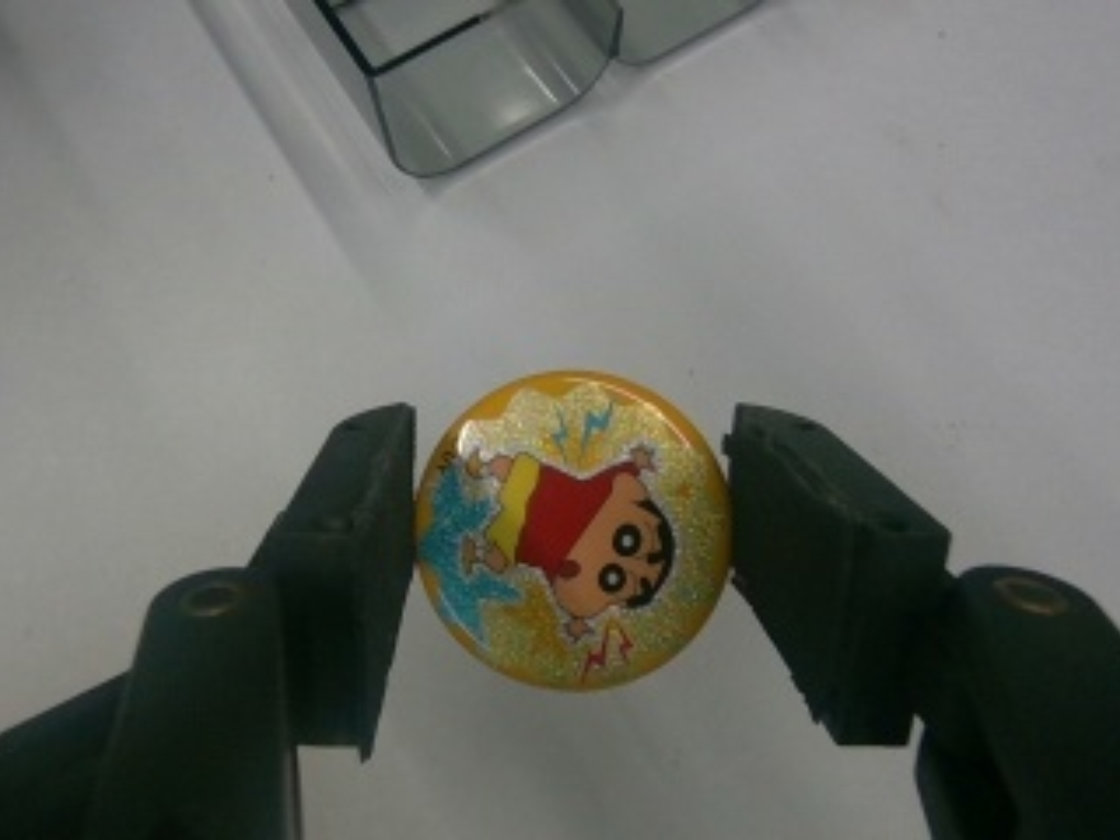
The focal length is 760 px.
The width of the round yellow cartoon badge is 3.6 cm.
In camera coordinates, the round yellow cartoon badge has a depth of 8.7 cm.
